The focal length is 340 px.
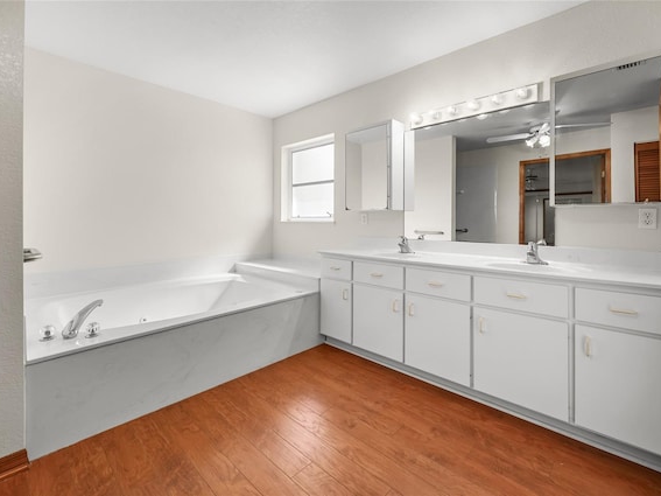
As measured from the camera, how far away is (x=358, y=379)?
231 cm

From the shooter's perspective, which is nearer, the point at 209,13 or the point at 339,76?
the point at 209,13

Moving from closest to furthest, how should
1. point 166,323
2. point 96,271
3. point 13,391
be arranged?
1. point 13,391
2. point 166,323
3. point 96,271

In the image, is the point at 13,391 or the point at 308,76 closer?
the point at 13,391

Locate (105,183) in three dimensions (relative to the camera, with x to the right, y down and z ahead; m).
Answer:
(-1.94, -0.55, 2.95)

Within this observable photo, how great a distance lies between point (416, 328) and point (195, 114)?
298cm

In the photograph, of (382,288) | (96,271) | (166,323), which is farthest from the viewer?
(96,271)

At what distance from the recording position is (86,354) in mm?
1689

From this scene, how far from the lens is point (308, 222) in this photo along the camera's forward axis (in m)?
3.84

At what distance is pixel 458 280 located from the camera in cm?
203

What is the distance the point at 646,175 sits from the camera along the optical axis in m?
1.77

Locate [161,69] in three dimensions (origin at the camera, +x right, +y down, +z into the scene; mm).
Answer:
(-1433, -1512, 2892)

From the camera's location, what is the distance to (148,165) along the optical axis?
3.19 meters

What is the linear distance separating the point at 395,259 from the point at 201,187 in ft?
7.53

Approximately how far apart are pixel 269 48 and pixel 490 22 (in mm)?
1524

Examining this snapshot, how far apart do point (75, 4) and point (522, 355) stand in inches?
128

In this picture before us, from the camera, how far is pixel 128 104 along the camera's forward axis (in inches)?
120

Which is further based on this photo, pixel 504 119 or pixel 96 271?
pixel 96 271

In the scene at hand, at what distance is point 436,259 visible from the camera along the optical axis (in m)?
2.32

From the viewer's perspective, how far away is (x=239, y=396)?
2.09 metres

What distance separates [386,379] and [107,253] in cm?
256

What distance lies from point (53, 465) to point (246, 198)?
2936 millimetres

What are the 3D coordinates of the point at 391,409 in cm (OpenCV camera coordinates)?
(35, 92, 195)
